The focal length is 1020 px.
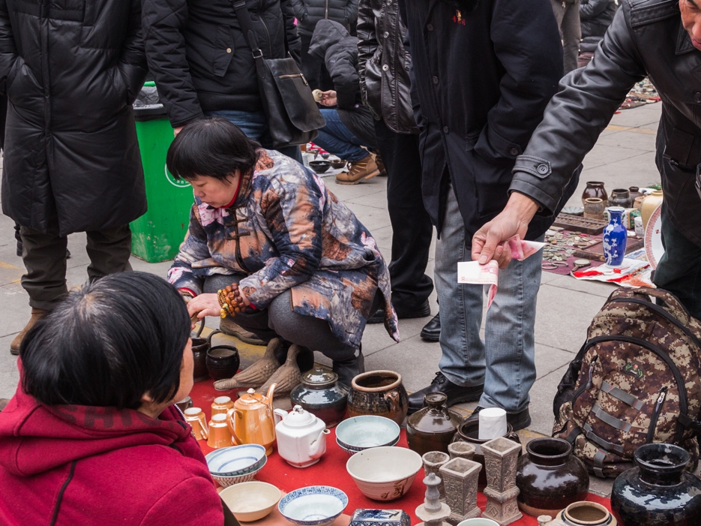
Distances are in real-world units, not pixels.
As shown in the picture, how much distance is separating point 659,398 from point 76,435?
1.93 metres

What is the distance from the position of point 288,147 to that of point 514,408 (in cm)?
177

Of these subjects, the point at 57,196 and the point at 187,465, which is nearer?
the point at 187,465

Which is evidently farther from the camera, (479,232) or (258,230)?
(258,230)

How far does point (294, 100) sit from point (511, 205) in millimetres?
1792

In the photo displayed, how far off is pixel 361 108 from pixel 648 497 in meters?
4.17

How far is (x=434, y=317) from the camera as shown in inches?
183

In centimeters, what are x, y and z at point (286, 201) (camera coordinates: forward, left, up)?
(378, 23, 22)

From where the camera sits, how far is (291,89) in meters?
4.51

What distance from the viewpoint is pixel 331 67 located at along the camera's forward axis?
6362mm

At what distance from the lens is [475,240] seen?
300cm

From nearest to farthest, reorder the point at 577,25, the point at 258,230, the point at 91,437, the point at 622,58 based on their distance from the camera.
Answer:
the point at 91,437 → the point at 622,58 → the point at 258,230 → the point at 577,25

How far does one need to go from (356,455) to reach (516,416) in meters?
0.65

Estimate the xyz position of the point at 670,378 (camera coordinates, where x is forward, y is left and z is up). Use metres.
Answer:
(3.04, -0.98, -0.35)

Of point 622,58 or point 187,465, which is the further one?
point 622,58

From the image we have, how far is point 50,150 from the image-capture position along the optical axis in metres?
4.30

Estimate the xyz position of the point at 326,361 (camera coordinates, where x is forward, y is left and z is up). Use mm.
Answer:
(4326, 98, -418)

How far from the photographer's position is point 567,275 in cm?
529

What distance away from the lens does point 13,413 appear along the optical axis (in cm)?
175

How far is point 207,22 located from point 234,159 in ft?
3.30

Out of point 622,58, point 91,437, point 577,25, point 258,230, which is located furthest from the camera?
point 577,25

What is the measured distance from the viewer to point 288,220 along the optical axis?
3789 millimetres

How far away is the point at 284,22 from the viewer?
4658 mm
